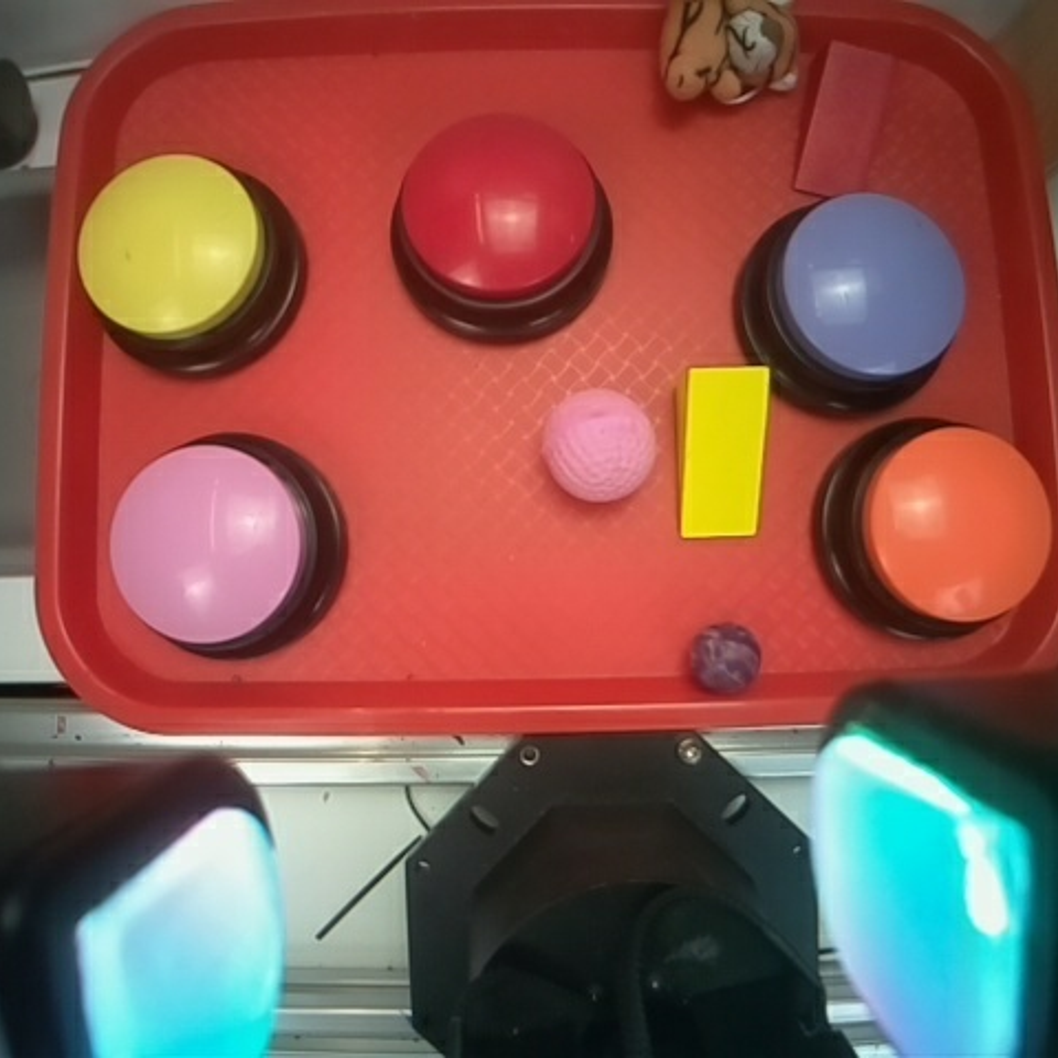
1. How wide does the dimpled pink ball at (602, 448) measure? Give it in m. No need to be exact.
0.04 m or so.
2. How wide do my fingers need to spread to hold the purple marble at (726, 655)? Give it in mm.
I'd say 26 mm.
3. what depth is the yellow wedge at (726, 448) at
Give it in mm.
Looks like 268 mm.
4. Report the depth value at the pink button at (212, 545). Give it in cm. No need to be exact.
I'd estimate 24 cm.
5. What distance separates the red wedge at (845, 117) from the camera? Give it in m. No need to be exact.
0.29 m, roughly.
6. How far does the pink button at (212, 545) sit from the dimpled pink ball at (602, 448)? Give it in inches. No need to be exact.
Approximately 5 in.
